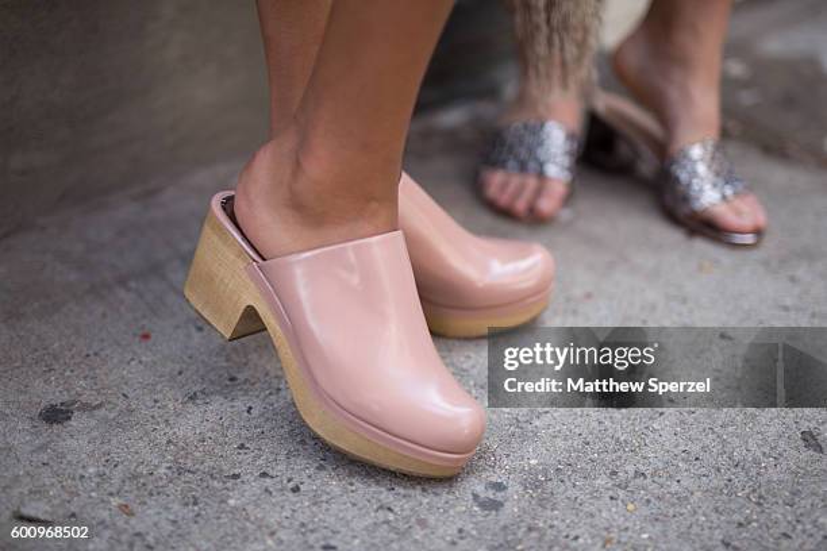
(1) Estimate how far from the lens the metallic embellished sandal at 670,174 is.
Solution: Around 106.7 cm.
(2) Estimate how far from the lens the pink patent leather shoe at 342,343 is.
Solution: Around 79.1 cm.
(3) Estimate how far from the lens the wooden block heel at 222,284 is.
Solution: Around 83.4 cm.
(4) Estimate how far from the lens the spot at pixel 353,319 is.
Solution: Around 79.3 cm.
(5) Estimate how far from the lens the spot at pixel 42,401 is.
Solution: Around 83.8 cm.
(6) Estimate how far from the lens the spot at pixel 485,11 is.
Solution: Around 122.0 cm.
